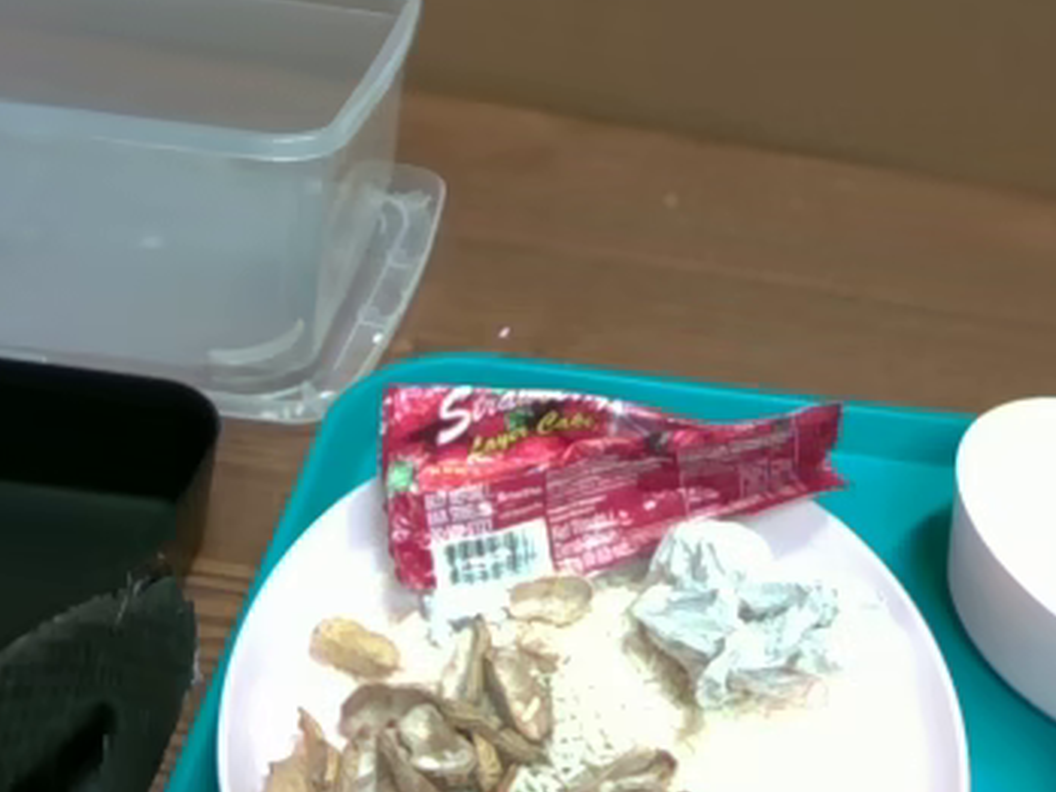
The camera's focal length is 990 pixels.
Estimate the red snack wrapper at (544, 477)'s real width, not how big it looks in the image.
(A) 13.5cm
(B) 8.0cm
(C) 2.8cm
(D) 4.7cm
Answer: D
